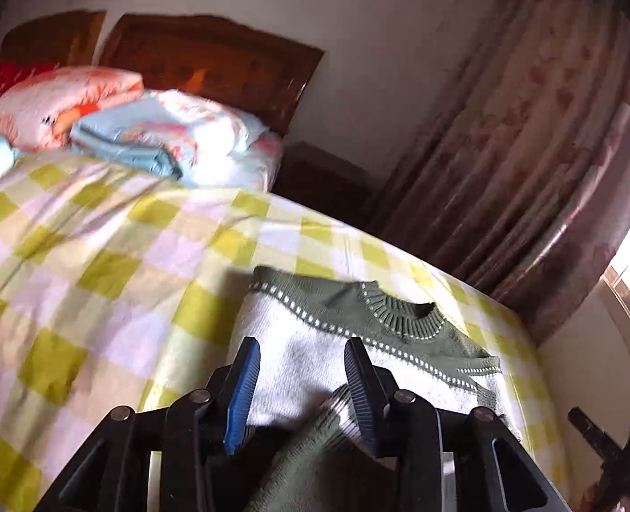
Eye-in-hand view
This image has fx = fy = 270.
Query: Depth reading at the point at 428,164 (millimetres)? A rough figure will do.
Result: I'd say 1324 mm.
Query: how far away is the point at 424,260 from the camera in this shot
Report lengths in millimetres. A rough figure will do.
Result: Roughly 1117 mm.
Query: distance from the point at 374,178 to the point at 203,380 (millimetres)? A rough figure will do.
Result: Looks like 1792 mm.
